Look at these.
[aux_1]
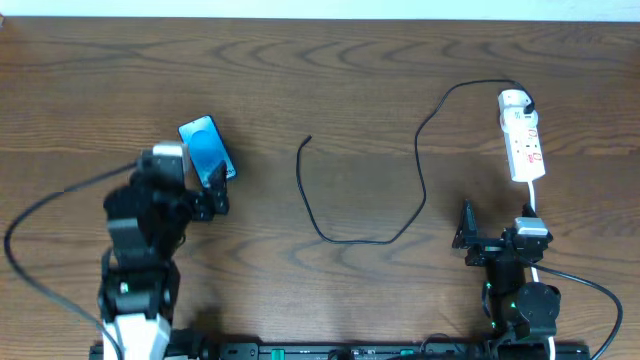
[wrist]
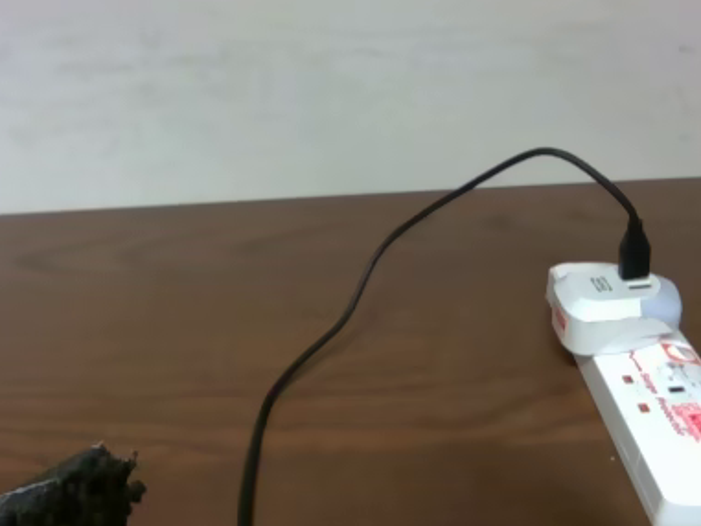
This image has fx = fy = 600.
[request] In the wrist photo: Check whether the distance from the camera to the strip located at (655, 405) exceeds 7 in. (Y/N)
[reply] Y
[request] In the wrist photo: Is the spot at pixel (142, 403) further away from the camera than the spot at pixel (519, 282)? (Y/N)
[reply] N
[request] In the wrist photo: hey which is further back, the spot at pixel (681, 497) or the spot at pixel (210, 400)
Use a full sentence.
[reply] When the spot at pixel (681, 497) and the spot at pixel (210, 400) are compared by camera distance, the farther is the spot at pixel (210, 400).
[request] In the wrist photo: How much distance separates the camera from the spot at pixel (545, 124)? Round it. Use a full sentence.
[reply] By my estimate, the spot at pixel (545, 124) is 23 in from the camera.
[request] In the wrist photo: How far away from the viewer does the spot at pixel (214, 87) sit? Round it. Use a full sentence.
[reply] The photo places the spot at pixel (214, 87) at a depth of 23 in.
